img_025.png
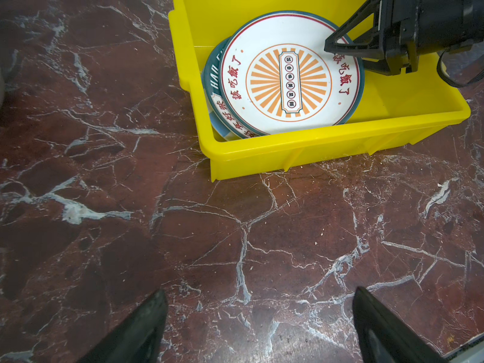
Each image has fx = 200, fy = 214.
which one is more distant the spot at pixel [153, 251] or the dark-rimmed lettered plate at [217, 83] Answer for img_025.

The dark-rimmed lettered plate at [217, 83]

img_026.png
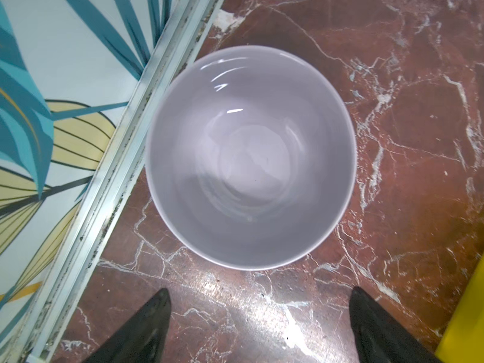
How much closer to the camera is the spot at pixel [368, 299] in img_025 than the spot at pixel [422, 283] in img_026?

5.1 inches

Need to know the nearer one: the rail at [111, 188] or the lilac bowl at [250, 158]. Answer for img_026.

The lilac bowl

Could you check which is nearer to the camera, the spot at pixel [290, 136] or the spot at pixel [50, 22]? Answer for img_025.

The spot at pixel [290, 136]

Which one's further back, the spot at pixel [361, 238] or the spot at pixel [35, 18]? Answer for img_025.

The spot at pixel [35, 18]

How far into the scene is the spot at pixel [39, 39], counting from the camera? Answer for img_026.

6.4 inches

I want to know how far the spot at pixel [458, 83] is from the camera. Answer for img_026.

7.8 inches

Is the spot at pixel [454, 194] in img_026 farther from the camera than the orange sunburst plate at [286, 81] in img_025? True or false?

False

